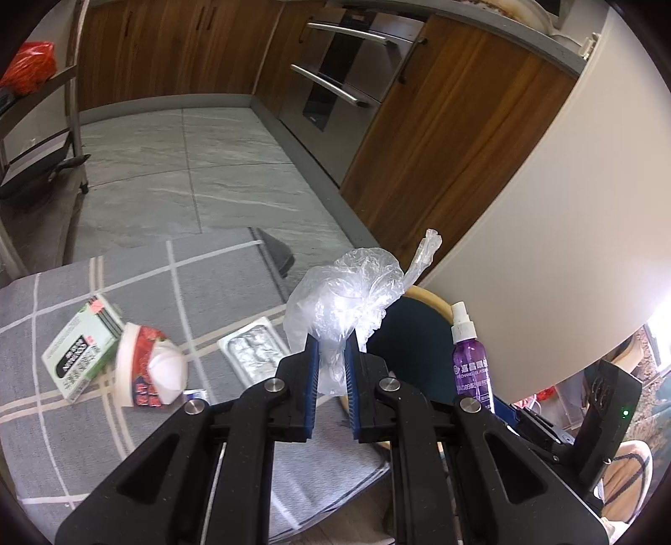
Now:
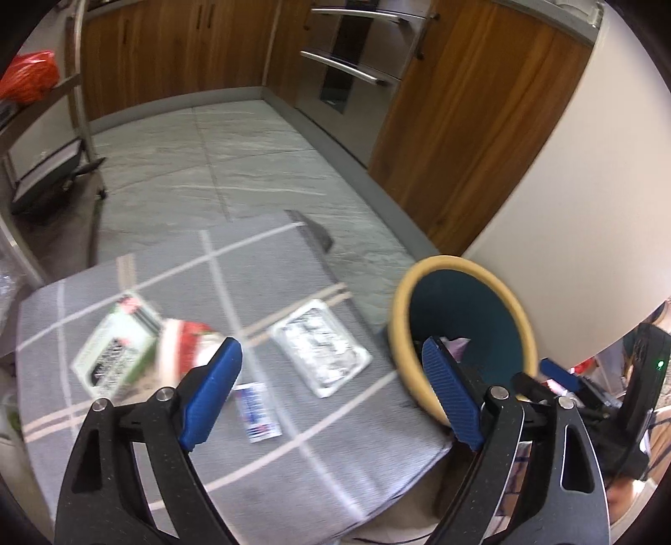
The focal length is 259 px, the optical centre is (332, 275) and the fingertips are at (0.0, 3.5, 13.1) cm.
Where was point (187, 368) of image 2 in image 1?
[142, 370]
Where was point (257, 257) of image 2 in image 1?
[215, 271]
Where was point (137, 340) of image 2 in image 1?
[99, 339]
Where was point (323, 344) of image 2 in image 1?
[265, 360]
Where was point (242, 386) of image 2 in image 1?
[187, 392]
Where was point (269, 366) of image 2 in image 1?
[213, 375]
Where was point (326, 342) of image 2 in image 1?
[268, 358]
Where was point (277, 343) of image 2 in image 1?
[224, 354]
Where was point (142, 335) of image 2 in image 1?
[104, 335]
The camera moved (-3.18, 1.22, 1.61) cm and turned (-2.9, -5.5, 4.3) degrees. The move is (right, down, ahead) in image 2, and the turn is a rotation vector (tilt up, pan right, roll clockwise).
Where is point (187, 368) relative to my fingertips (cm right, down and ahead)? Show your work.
In image 1: (142, 370)
Lens distortion: too large to triangulate
Depth: about 20.3 cm
Right of the camera: about -13.5 cm
Down from the camera: about 8.8 cm
Offset = (right, down, depth) - fingertips = (-13.5, 8.8, 20.3) - (0.0, 3.5, 13.1) = (-13.5, 5.3, 7.2) cm
Between the fingers? no
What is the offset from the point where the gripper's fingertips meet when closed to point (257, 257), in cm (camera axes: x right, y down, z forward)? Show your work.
In image 1: (215, 271)
Lens distortion: too large to triangulate
Depth: about 32.4 cm
Right of the camera: about -9.7 cm
Down from the camera: about -2.3 cm
Offset = (right, down, depth) - fingertips = (-9.7, -2.3, 32.4) - (0.0, 3.5, 13.1) = (-9.7, -5.8, 19.3) cm
Between the fingers? no
